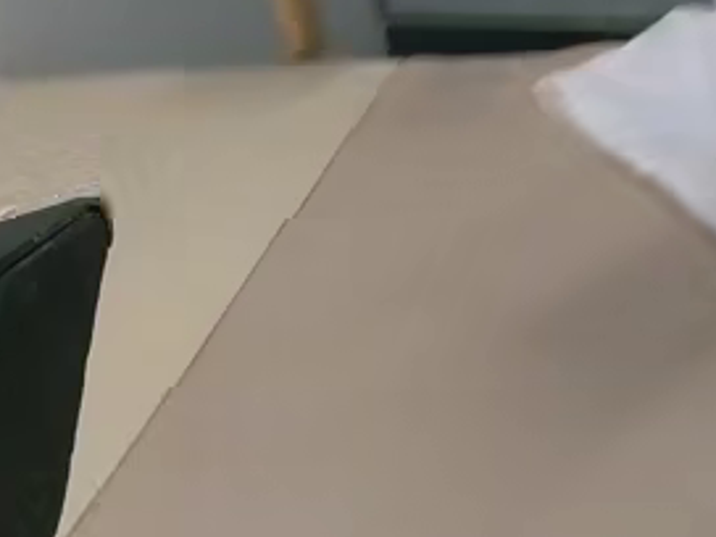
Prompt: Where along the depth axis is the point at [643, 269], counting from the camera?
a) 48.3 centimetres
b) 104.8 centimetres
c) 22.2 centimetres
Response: a)

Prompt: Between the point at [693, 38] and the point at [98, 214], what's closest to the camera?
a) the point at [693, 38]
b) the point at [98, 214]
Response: b)

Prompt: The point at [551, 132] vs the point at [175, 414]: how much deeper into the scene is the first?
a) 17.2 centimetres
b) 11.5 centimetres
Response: a)

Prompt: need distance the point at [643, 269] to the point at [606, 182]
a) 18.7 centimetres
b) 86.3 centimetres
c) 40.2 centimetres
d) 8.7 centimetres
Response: d)

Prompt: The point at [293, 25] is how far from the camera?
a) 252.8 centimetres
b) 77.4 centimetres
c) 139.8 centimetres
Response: b)

